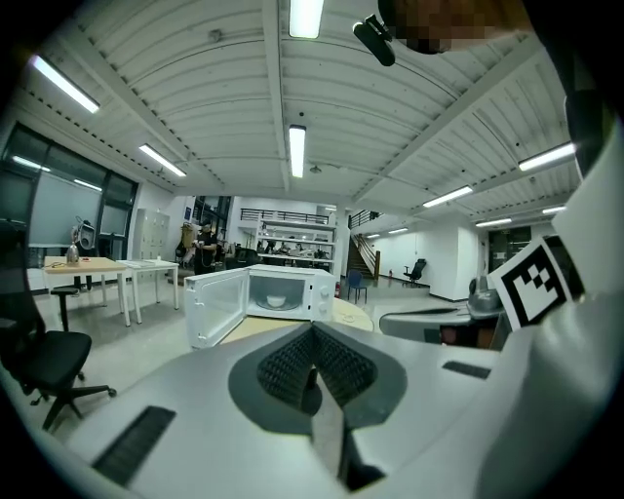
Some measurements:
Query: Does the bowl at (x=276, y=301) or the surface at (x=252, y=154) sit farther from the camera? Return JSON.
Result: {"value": "surface at (x=252, y=154)"}
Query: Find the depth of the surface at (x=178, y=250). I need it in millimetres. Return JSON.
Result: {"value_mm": 3623}
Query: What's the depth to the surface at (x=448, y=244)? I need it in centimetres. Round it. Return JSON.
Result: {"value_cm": 364}
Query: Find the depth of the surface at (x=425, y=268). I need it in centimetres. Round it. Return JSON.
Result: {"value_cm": 438}
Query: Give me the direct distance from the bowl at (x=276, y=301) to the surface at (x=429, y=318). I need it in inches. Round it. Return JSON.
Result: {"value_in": 28}
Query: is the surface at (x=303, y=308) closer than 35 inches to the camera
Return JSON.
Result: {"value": true}
